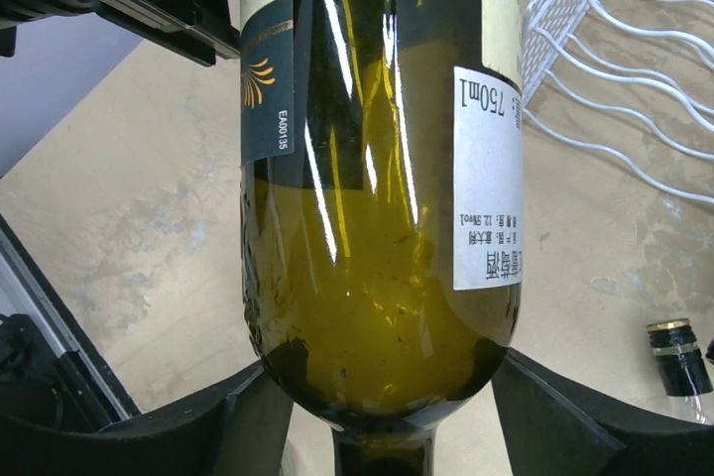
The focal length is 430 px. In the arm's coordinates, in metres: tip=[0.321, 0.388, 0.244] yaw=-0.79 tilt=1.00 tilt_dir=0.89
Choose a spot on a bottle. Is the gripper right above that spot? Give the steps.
Bottle: at (382, 156)
Spot straight below the gripper: (393, 349)
Error right in the picture: about 0.010 m (as if seen from straight overhead; perspective puts the point's pixel left of the landing spot)
Error up in the picture: about 0.037 m
Picture right, in the arm's axes = (cos(yaw), sin(yaw)) = (cos(-0.79), sin(-0.79)) = (0.704, -0.710)
Picture up, in the arm's axes = (-sin(yaw), cos(yaw)) = (0.710, 0.704)
Move = error right * picture right + error up * picture up = 0.010 * (0.704, -0.710) + 0.037 * (0.710, 0.704) = (0.033, 0.019) m
Target = tip + move = (0.321, 0.388) + (0.033, 0.019) = (0.354, 0.407) m
Distance to move = sqrt(0.033^2 + 0.019^2) = 0.038 m
Lined up (within 0.02 m)? 0.038 >= 0.02, so no
